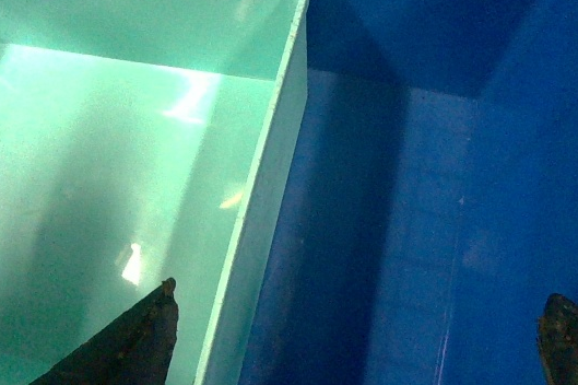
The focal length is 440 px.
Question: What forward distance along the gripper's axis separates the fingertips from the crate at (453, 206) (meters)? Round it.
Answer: 0.16 meters

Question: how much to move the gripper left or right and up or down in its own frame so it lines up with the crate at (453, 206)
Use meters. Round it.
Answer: Right by 0.07 meters, down by 0.07 meters

